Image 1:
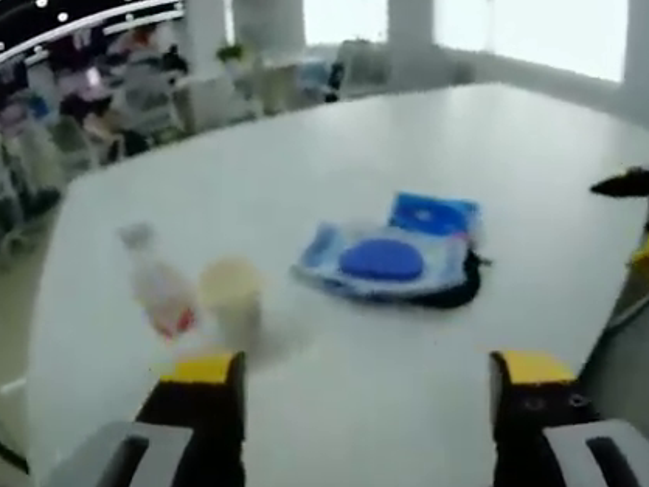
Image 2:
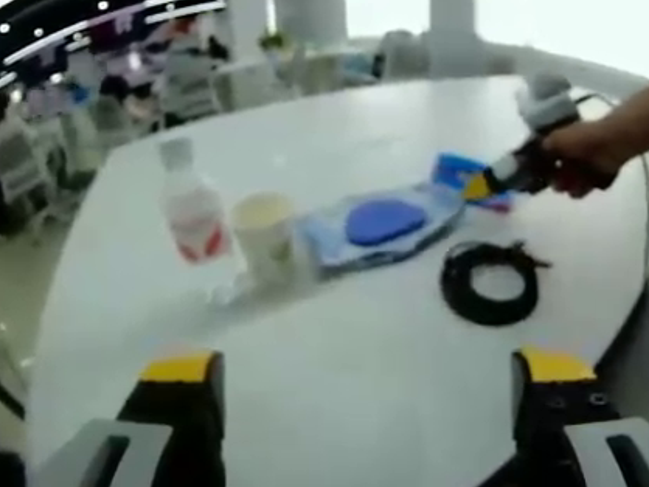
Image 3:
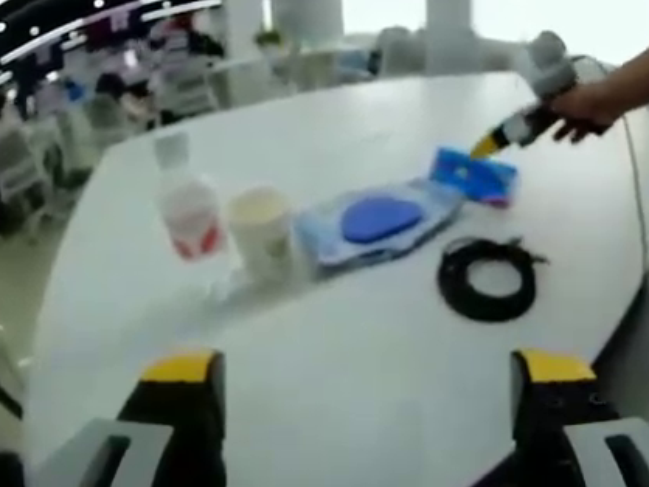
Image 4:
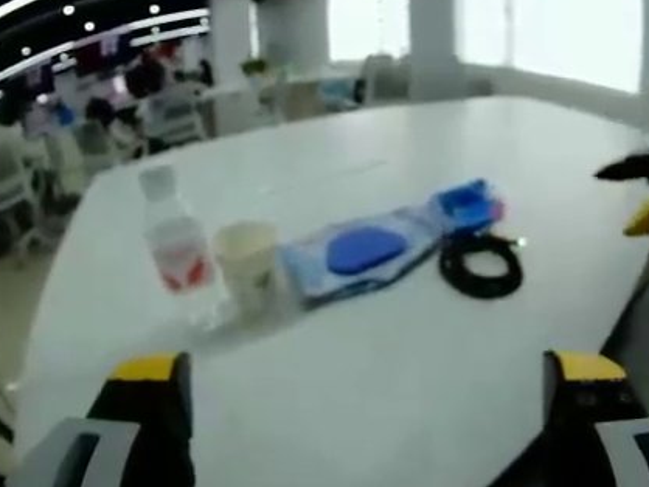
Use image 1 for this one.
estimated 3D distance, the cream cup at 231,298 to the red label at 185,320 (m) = 0.051
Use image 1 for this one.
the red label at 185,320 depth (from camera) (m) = 0.286
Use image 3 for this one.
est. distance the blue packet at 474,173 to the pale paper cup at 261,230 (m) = 0.332
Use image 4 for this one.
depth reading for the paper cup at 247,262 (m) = 0.311
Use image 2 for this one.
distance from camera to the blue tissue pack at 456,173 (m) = 0.472
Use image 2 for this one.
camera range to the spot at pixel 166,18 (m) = 4.429
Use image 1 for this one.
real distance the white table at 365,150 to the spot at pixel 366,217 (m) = 0.325
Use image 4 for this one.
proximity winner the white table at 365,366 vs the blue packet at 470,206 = white table
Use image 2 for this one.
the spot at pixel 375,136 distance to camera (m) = 0.719
